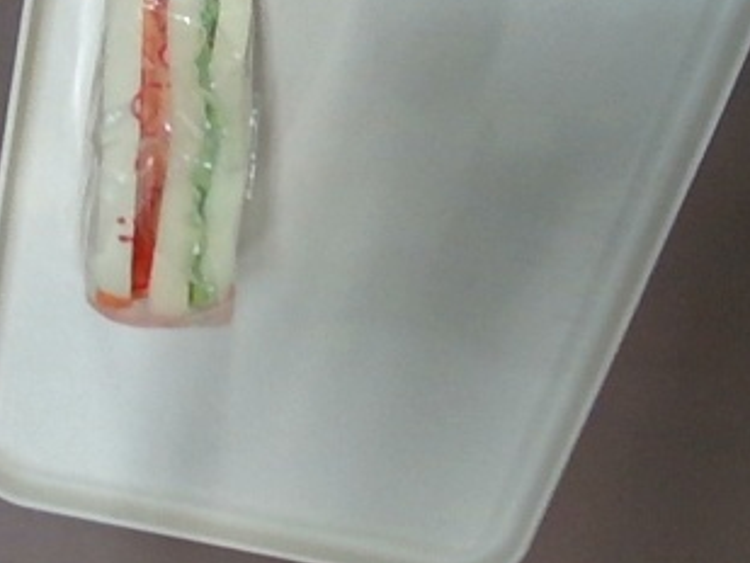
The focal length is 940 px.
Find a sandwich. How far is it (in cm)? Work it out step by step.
Pixel: (175, 105)
Edges: (94, 105), (256, 117)
Apparent size = sqrt((256 - 94)^2 + (117 - 105)^2) = 162 px
Real size: about 5.6 cm
Distance = focal length * real size / apparent size = 940 * 5.6 / 162 = 32.5 cm
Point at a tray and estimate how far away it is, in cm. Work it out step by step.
Pixel: (462, 224)
Edges: (18, 55), (699, 157)
Apparent size = sqrt((699 - 18)^2 + (157 - 55)^2) = 689 px
Real size: about 27.1 cm
Distance = focal length * real size / apparent size = 940 * 27.1 / 689 = 37.0 cm
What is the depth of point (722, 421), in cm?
42.3
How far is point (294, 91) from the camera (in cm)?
36.3
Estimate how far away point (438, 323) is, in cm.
40.2
